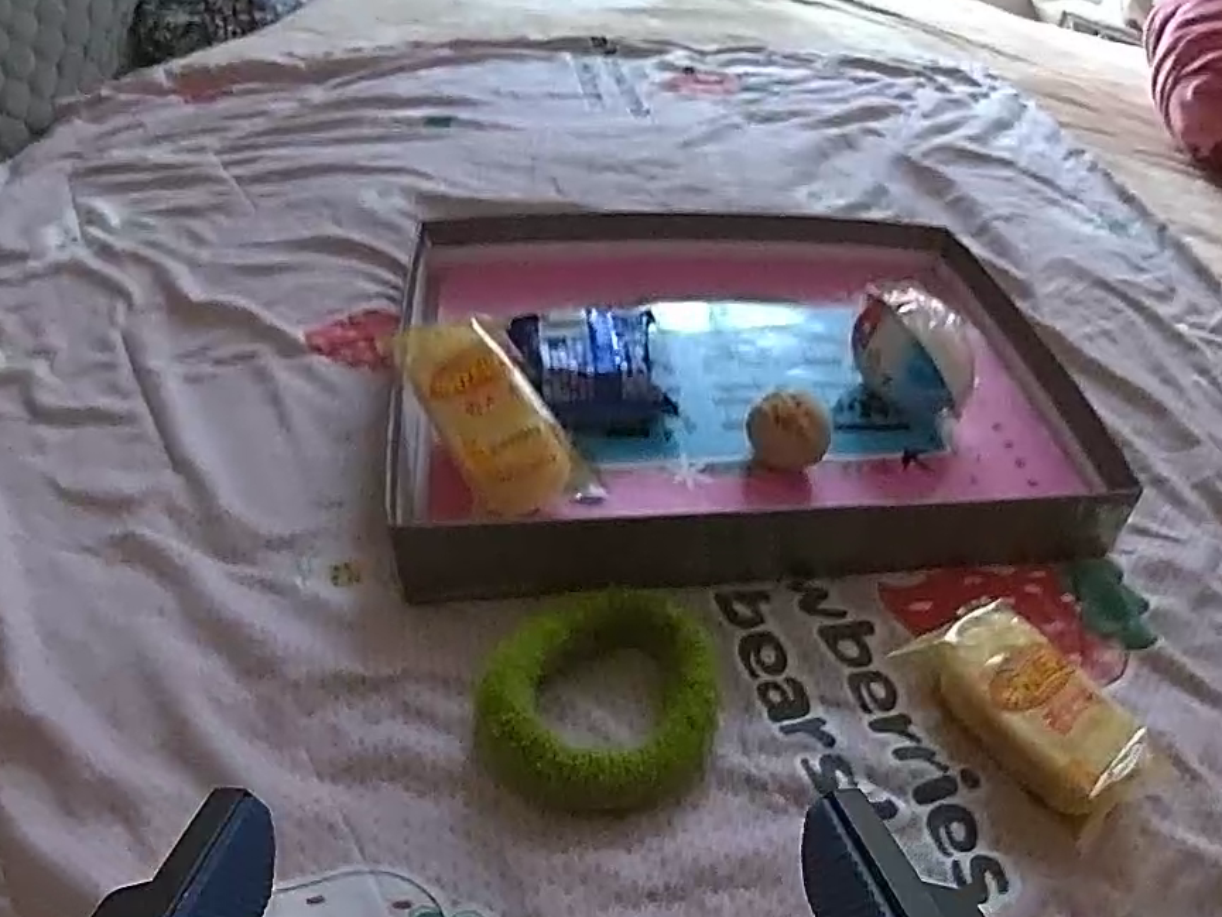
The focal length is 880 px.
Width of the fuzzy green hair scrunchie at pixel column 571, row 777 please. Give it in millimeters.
about 73 millimeters
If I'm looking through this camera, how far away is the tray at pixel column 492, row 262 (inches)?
about 17.8 inches
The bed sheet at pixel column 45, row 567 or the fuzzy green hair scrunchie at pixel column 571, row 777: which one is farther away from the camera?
the bed sheet
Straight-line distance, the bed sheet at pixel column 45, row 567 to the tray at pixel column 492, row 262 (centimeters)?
about 27.7 centimeters
